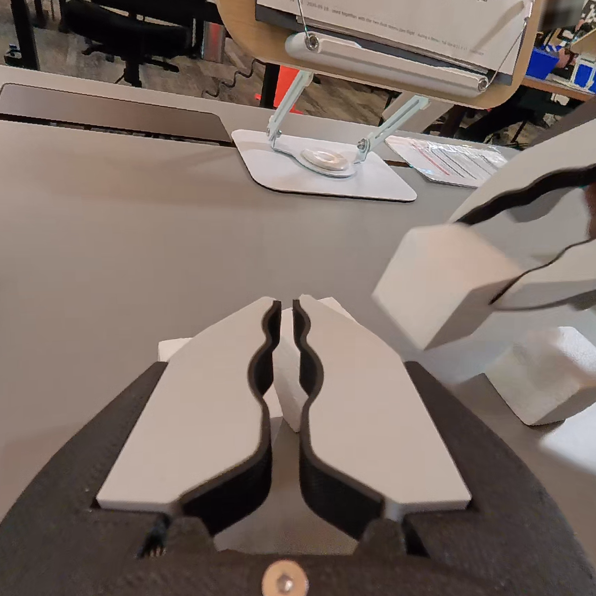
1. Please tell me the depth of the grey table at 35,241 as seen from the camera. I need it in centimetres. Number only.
27
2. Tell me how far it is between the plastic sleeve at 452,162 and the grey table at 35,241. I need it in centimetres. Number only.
65
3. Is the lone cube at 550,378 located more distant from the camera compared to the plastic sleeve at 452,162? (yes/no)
No
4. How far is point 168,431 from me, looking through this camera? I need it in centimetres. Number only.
7
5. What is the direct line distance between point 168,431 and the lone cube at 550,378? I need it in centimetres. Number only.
25
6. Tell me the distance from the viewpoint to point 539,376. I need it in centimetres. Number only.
25
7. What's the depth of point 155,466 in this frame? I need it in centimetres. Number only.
7
